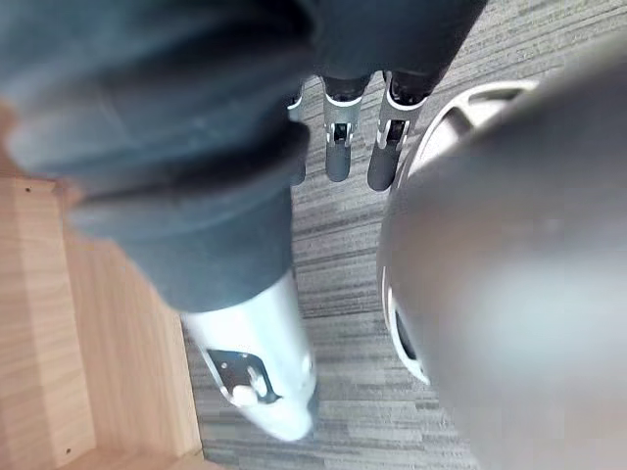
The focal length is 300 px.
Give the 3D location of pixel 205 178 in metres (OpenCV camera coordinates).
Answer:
(-0.015, -0.010, 0.044)

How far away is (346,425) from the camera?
0.652 m

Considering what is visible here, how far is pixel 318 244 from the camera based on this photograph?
65.3 centimetres

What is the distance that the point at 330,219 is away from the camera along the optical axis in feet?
2.091

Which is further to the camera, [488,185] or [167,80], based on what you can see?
[488,185]

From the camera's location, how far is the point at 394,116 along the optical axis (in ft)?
0.448

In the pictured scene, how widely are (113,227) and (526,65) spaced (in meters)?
0.653

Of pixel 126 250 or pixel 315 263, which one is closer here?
pixel 126 250

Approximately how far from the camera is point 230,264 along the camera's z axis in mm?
53

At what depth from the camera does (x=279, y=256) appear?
6.1 centimetres

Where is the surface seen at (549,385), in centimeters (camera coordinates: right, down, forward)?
(3.9, 2.3, 4.8)

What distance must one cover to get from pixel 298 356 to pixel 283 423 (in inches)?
1.07

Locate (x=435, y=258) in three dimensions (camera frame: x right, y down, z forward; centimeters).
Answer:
(2.7, 0.3, 6.2)

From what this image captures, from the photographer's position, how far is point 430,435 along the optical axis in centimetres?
58.0

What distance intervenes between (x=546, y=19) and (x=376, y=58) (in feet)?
2.068

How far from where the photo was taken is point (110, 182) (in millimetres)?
51

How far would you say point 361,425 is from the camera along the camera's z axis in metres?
0.639

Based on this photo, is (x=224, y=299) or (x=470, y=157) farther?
(x=470, y=157)

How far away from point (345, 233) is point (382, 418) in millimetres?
395

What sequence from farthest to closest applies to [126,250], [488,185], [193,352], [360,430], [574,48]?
[193,352] > [360,430] > [574,48] > [488,185] > [126,250]

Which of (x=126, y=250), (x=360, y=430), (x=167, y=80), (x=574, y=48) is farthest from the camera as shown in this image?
(x=360, y=430)

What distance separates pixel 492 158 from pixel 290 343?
0.062 m

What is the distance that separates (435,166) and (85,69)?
0.205 ft
